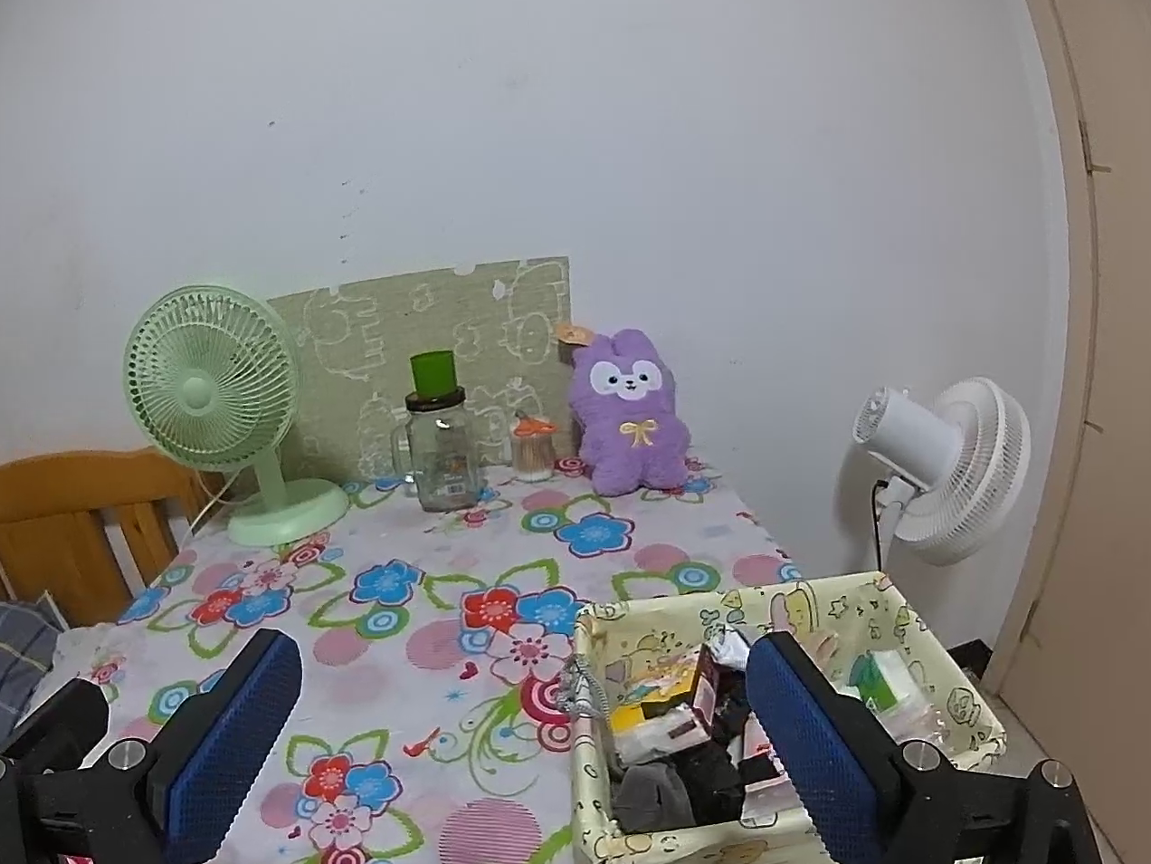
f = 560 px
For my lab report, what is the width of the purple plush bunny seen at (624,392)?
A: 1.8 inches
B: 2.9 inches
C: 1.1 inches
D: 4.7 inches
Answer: D
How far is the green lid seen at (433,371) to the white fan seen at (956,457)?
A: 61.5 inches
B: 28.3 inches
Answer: B
